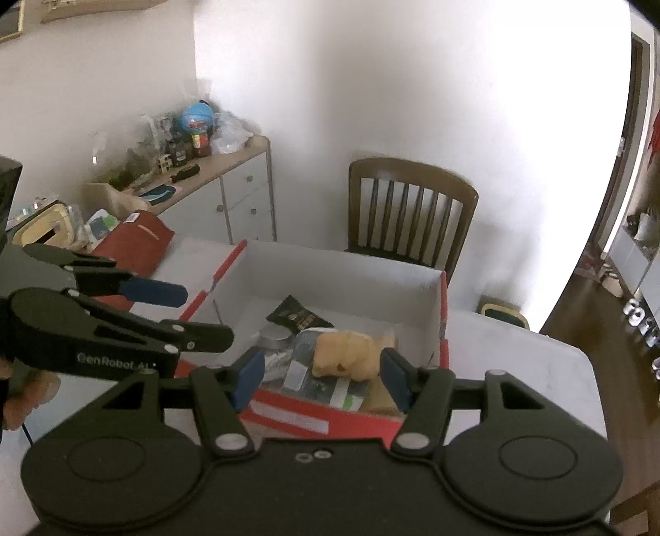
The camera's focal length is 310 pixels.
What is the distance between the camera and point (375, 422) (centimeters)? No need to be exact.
Point (375, 422) sits about 23 centimeters away.
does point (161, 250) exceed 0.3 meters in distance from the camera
Yes
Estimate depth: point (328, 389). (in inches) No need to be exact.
Its depth is about 11 inches.
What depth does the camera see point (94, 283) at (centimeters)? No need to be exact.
Around 16 centimeters.
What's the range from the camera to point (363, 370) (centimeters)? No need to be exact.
About 27 centimeters from the camera.
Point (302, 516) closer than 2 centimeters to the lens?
No
